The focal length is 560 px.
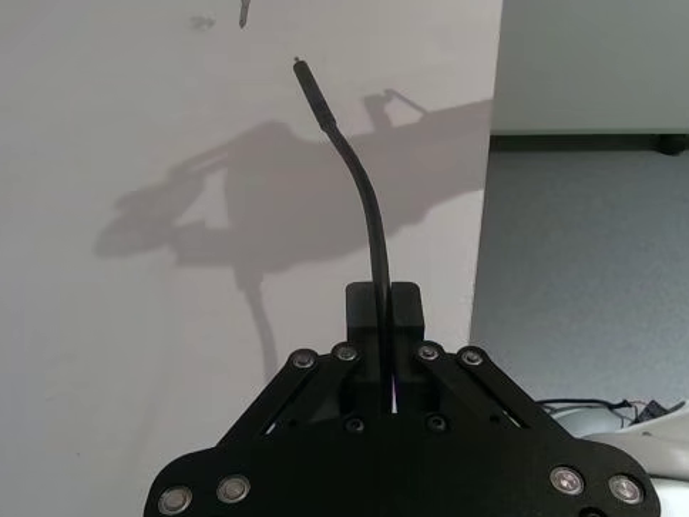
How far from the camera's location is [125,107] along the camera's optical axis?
0.36 meters

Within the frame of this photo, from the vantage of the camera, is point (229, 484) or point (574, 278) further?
point (574, 278)

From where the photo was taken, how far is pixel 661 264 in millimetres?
1672

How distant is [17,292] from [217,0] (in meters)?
0.28

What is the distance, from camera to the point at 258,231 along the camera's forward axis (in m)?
0.29

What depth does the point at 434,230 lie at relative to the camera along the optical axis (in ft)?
0.96

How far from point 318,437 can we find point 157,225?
211mm

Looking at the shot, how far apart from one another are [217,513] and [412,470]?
37mm

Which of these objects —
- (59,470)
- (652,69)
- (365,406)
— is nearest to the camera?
(365,406)

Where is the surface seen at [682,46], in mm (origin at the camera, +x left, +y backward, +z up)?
(-964, -1554, 605)

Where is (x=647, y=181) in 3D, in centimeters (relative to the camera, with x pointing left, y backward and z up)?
(-103.7, -187.8, 26.3)

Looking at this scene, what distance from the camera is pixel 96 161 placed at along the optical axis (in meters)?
0.33

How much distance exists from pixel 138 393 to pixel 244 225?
0.10m

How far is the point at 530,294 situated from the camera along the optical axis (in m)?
1.62

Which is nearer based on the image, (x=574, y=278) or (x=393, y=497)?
(x=393, y=497)

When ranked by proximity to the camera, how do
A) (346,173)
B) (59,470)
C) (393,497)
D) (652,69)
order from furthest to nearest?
(652,69) → (346,173) → (59,470) → (393,497)

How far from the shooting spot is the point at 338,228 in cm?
29.6

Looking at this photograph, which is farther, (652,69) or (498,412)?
(652,69)

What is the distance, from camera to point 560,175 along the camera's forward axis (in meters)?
1.90

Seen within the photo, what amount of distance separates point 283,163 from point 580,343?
4.612ft

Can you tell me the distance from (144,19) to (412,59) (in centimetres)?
20.6

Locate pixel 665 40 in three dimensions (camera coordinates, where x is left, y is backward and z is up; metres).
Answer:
(-0.908, -1.544, 0.616)

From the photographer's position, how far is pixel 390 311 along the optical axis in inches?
6.72
